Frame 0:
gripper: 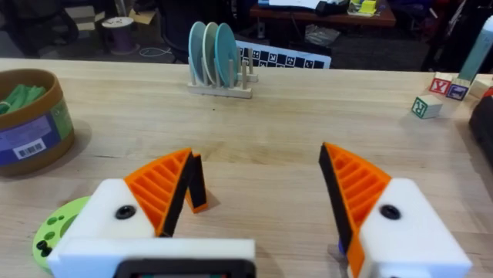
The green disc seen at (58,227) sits 0.300 m from the camera.
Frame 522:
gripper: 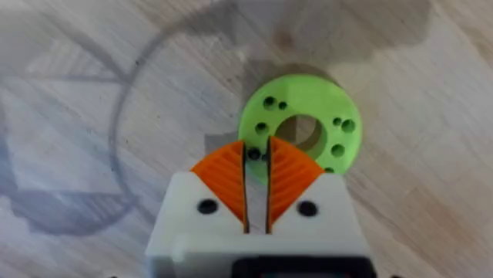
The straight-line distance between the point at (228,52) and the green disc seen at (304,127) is 0.076 m.
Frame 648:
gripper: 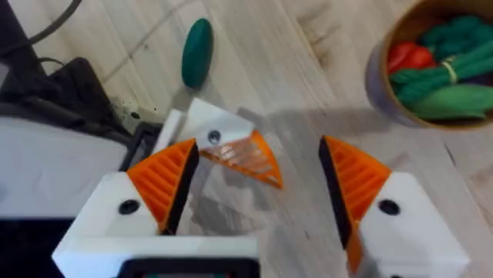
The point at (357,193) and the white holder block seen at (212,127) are 0.128 m apart.
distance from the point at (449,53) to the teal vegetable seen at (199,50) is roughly 0.281 m
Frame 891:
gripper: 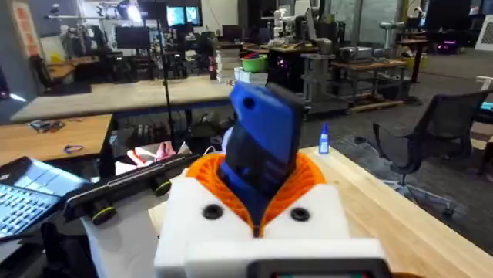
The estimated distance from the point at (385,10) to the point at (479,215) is 3.744 m.
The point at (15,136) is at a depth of 1.441 m.
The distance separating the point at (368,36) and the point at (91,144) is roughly 4.713 m.
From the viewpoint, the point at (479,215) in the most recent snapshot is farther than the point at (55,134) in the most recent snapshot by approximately 0.463 m.
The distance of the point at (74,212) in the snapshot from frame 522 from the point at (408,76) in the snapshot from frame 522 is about 0.290 m.
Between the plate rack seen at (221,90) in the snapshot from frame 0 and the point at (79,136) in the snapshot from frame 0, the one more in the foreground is the point at (79,136) in the snapshot from frame 0.
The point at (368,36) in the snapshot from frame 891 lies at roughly 4.758 m from the camera.
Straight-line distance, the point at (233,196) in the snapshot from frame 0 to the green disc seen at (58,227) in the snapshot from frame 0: 0.194 m.
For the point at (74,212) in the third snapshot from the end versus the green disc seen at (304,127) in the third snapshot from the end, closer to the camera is the green disc seen at (304,127) in the third snapshot from the end.
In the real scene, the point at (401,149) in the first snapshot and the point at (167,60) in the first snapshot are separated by 2.732 m, point to point.
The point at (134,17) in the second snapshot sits 0.191 m from the camera.
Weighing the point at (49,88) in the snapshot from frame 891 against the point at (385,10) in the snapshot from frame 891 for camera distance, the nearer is the point at (49,88) in the snapshot from frame 891.
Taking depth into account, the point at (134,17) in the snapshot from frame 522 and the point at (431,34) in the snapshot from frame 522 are 0.206 m apart.
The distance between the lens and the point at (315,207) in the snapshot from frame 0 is 0.345 m.
